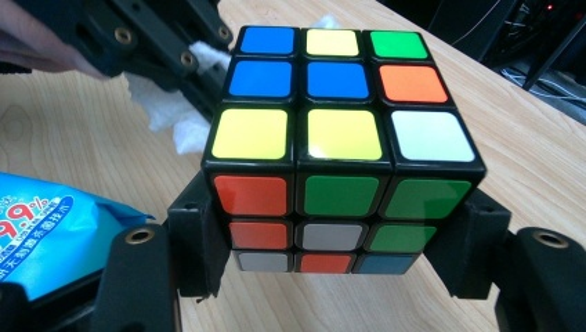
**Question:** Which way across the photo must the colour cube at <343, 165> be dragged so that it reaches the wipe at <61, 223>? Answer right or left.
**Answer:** left

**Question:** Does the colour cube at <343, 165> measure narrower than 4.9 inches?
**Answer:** yes

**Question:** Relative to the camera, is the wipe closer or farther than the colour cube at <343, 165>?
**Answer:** farther

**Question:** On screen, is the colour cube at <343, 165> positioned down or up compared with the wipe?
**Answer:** up

